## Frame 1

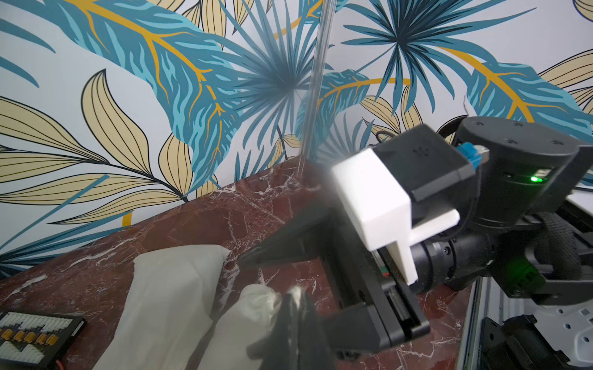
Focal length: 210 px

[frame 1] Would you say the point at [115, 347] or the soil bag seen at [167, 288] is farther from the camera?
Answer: soil bag seen at [167, 288]
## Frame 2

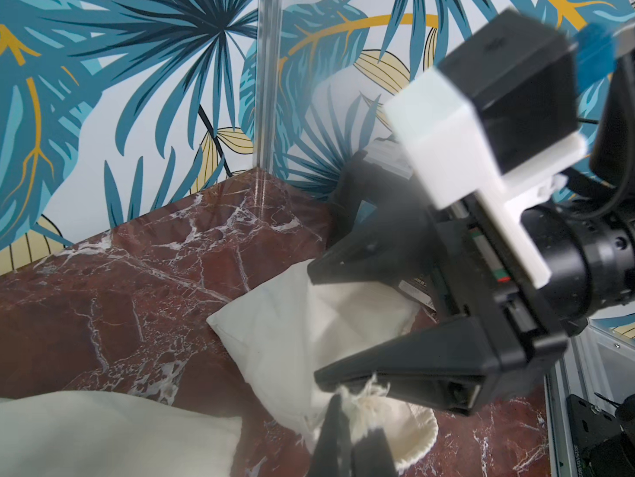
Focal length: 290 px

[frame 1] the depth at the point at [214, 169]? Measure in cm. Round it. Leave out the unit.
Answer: 66
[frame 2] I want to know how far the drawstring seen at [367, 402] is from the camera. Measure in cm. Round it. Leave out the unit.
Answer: 9
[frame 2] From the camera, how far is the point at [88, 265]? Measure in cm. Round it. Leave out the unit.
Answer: 45
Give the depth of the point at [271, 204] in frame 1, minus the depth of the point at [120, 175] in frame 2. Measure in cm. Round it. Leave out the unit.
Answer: 16
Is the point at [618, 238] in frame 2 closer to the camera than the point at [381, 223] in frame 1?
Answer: no
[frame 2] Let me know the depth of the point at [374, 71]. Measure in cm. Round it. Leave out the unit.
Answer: 56
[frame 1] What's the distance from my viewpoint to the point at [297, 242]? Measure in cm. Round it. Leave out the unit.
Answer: 17
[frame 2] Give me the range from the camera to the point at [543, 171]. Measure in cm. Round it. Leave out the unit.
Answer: 8
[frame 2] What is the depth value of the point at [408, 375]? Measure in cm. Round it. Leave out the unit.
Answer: 12
